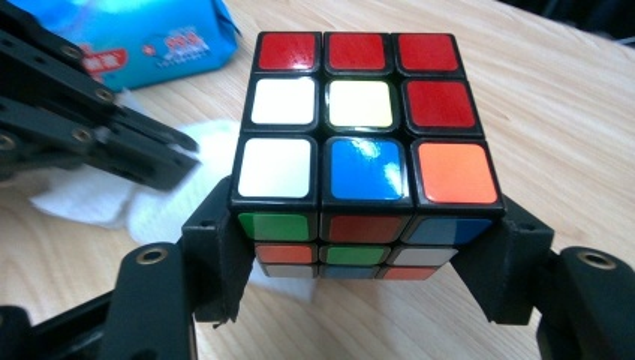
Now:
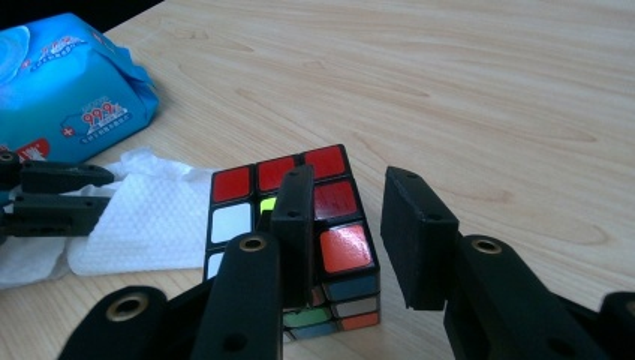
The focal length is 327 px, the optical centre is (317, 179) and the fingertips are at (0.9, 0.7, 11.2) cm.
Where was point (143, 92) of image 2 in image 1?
[226, 34]
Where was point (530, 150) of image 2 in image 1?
[609, 199]
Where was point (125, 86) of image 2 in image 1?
[213, 22]
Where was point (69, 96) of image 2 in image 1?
[165, 17]
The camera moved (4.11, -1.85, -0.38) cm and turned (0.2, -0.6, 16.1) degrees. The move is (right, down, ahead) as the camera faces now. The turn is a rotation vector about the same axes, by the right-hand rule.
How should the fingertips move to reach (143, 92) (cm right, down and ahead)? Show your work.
Match in image 1: (226, 34)
Lens distortion: small
Corrected for the turn = (226, 34) rotated by (-0.2, 0.6, -16.1) degrees = (194, 66)
Disparity in x = 194 - 143 = 51 px
Pixels from centre = 194 - 317 = -123 px
Depth = (focal length * move right - pixels from centre * move ahead) / disparity = (327 * 4.11 - (-123) * (-0.38)) / 51 = (1343.97 - 46.74) / 51 = 1297.23 / 51 = 25.4 cm
Right of the camera ≈ -13.7 cm
Down from the camera ≈ -6.8 cm
Offset = (right, down, depth) - fingertips = (-13.7, -6.8, 25.4) - (0.9, 0.7, 11.2) = (-14.6, -7.5, 14.2) cm
Between the fingers? no
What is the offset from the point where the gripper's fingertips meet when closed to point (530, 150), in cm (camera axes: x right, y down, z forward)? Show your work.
Match in image 1: (609, 199)
Lens distortion: small
Corrected for the turn = (609, 199) rotated by (-0.2, 0.6, -16.1) degrees = (609, 117)
Disparity in x = 609 - 530 = 79 px
Pixels from centre = 609 - 317 = 292 px
Depth = (focal length * move right - pixels from centre * move ahead) / disparity = (327 * 4.11 - 292 * (-0.38)) / 79 = (1343.97 - (-110.96)) / 79 = 1454.93 / 79 = 18.4 cm
Right of the camera ≈ 12.2 cm
Down from the camera ≈ -1.6 cm
Offset = (right, down, depth) - fingertips = (12.2, -1.6, 18.4) - (0.9, 0.7, 11.2) = (11.3, -2.3, 7.2) cm
Between the fingers? no
